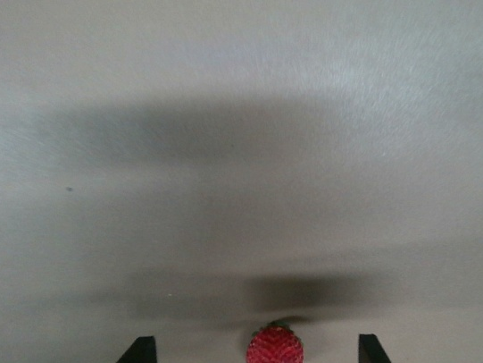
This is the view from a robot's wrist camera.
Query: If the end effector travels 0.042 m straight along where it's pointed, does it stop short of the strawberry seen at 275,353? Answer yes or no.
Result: No.
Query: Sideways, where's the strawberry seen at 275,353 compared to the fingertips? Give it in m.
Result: For the strawberry seen at 275,353: 0.008 m to the right.
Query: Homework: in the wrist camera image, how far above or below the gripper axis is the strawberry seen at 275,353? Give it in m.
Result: 0.020 m down.
